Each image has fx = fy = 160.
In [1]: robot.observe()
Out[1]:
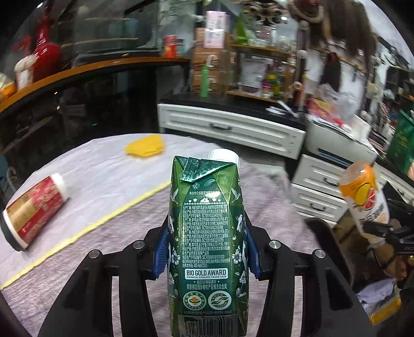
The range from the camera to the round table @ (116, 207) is 239 mm.
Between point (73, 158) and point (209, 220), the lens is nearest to point (209, 220).
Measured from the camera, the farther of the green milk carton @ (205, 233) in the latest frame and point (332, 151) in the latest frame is point (332, 151) in the latest frame.
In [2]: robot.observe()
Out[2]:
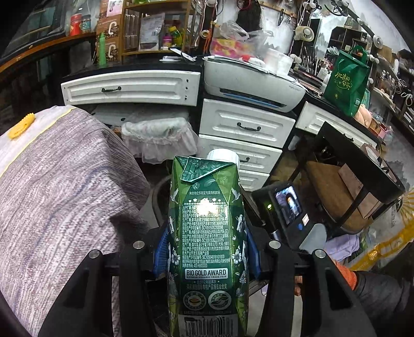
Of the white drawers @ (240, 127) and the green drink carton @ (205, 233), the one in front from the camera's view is the green drink carton.
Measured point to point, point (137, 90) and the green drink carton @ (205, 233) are 689 mm apart.
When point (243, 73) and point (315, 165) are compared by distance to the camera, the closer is point (243, 73).
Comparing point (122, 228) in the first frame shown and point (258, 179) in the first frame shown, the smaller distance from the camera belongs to point (122, 228) in the first frame shown.
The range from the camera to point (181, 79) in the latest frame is 538 mm.
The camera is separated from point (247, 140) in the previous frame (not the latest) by 747 mm.
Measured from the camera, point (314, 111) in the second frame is 589 mm away.
